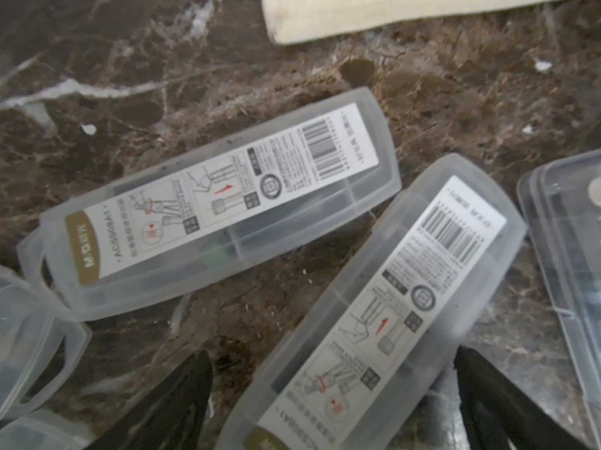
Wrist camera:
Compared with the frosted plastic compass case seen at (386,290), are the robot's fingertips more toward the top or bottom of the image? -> bottom
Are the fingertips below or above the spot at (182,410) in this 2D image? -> above
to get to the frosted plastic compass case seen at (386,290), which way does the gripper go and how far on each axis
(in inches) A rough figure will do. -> right by 1 in / up by 1 in / forward by 0 in
